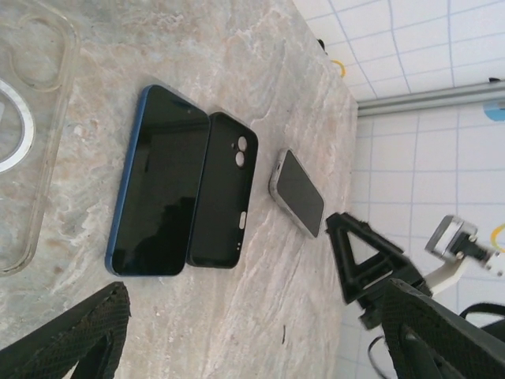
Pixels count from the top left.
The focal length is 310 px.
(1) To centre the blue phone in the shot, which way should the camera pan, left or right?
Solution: left
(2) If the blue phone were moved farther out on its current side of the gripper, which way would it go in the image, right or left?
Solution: left
